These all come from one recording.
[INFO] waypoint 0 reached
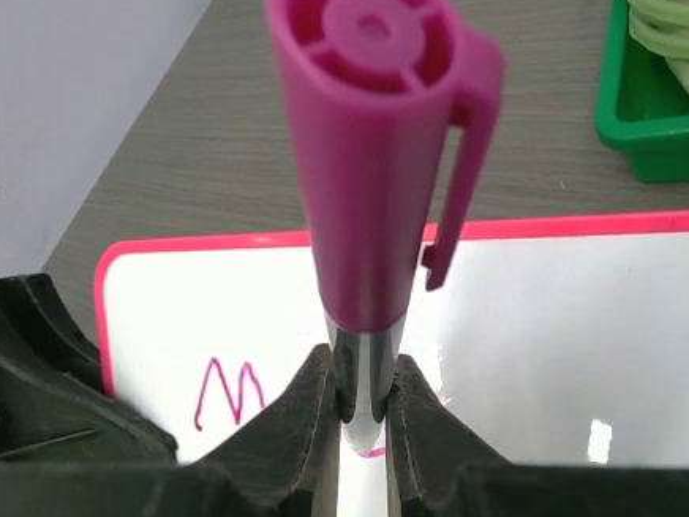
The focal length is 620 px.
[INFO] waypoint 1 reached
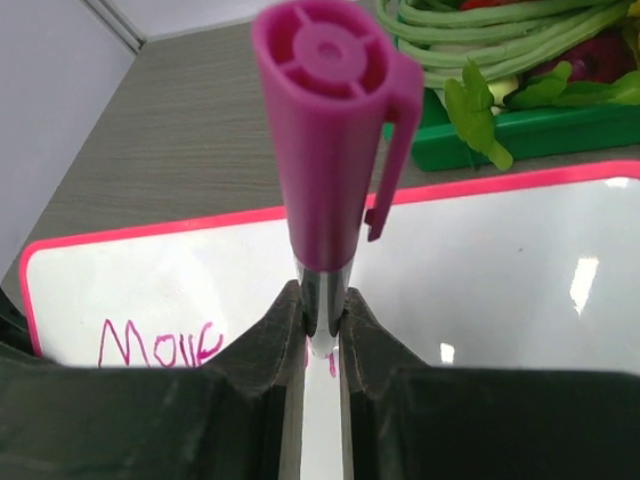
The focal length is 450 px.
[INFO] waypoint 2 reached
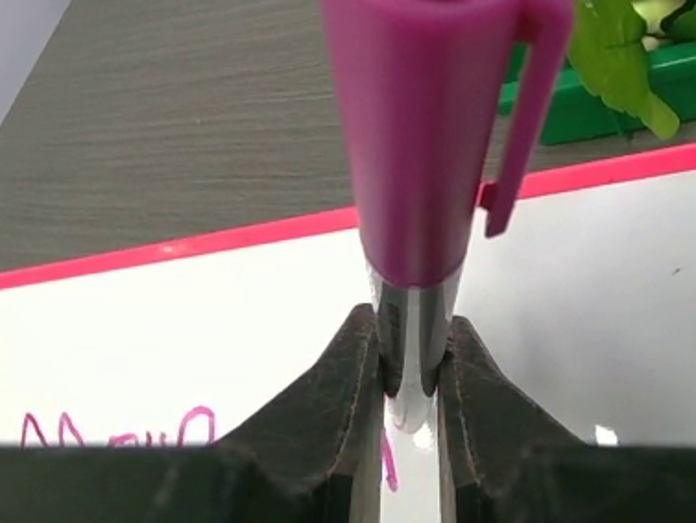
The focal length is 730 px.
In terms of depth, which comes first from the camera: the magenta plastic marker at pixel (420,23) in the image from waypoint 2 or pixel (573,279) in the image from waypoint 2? the magenta plastic marker at pixel (420,23) in the image from waypoint 2
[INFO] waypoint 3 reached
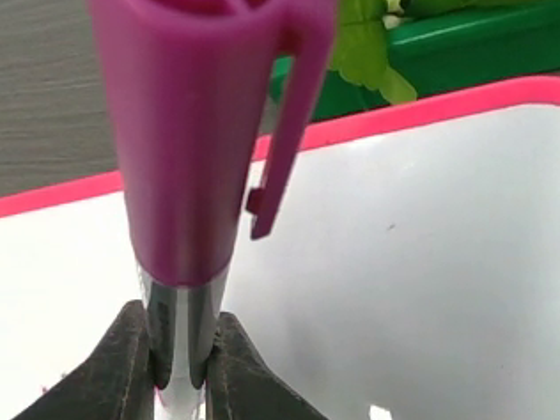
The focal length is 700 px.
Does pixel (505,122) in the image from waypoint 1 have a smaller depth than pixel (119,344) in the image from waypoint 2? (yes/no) no
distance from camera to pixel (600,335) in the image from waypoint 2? ~6.3 in
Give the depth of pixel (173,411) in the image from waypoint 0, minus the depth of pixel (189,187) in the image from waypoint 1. -10.4 in
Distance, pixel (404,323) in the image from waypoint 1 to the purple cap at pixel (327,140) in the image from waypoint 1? ~5.7 in
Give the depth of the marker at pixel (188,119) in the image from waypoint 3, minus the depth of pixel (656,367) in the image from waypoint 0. -4.6 in
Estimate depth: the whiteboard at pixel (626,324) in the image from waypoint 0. ~6.6 in
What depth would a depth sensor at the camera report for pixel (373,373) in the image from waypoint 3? ~6.6 in
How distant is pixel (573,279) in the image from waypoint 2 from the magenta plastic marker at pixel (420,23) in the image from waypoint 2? ~5.1 in
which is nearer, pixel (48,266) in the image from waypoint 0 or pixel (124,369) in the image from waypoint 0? pixel (124,369) in the image from waypoint 0
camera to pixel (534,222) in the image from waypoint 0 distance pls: ~7.0 in
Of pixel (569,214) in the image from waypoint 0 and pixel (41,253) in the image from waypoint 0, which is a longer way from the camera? pixel (41,253) in the image from waypoint 0
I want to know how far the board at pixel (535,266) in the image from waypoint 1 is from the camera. ~6.1 in
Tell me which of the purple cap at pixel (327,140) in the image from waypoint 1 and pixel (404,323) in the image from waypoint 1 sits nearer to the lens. the purple cap at pixel (327,140) in the image from waypoint 1
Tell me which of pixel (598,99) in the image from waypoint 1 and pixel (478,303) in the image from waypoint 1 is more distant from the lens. pixel (598,99) in the image from waypoint 1
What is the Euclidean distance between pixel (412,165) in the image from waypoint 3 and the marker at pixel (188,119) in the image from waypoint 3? ~4.5 in
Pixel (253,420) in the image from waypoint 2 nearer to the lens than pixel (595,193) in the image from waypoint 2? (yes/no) yes
